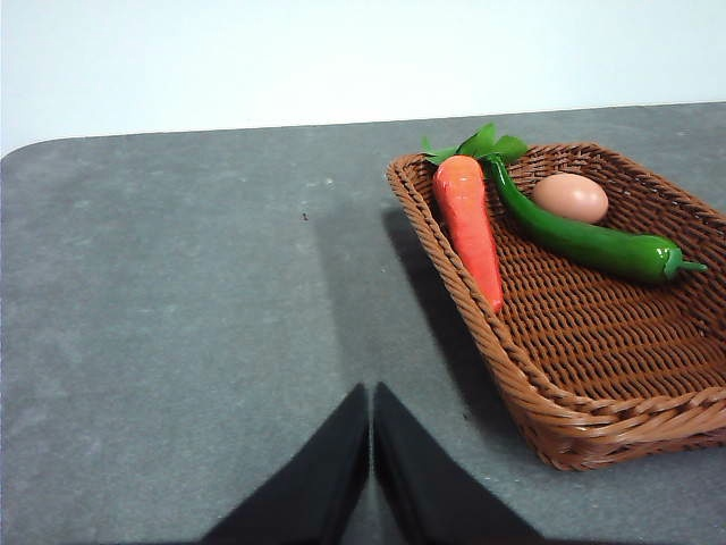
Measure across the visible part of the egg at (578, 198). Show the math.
True size ≈ 5.8 cm
Edge pixels: (536, 184), (608, 208)
Size in pixels = √((608 - 536)² + (208 - 184)²) = 76 px
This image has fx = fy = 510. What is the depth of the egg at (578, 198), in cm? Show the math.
Depth = focal length · true size / size in pixels = 510 · 5.8 / 76 = 38.9 cm
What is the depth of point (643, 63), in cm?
75.1
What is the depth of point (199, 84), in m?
0.664
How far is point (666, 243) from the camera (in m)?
0.333
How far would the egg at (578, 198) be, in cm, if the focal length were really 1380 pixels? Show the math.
Depth = focal length · true size / size in pixels = 1380 · 5.8 / 76 = 105.3 cm
